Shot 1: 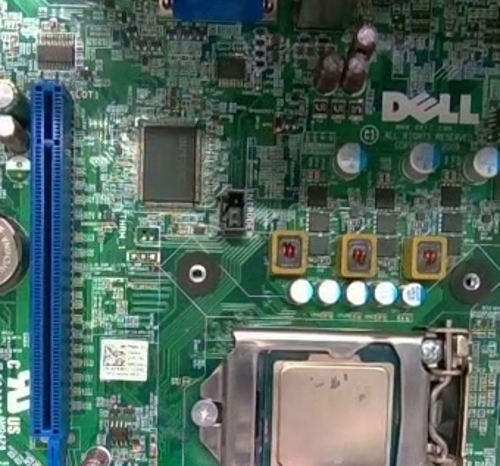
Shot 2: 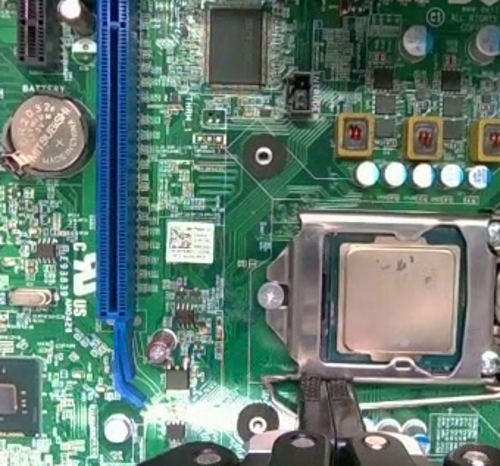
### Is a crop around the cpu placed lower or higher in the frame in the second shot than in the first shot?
higher

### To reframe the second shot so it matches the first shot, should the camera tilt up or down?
up

